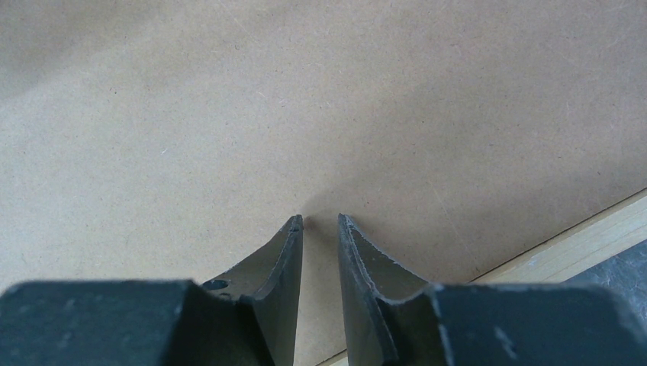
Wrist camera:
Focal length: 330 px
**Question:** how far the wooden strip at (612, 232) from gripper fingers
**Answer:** Roughly 12.3 cm

